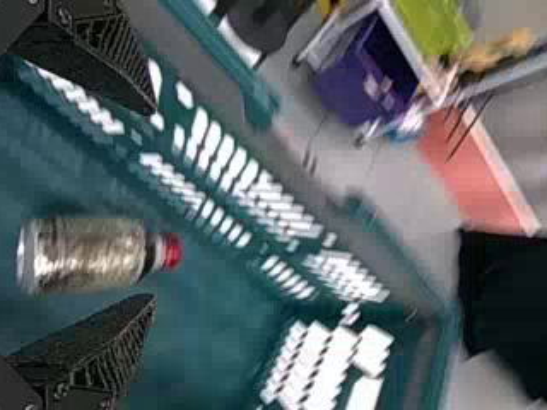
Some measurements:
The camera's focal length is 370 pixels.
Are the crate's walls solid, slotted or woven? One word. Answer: Slotted
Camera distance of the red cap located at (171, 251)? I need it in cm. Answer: Approximately 42.0 cm
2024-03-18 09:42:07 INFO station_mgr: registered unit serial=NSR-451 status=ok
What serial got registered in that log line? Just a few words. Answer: Serial NSR-451
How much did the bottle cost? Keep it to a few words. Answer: Can't tell from the photo.
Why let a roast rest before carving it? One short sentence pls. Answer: Resting lets the juices settle so less runs out when you cut it.
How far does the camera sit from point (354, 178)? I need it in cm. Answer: Approximately 184.2 cm
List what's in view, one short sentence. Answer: A bottle with a red cap, a green slotted crate, two black gripper fingers, and a blurry background with a purple box-like object.
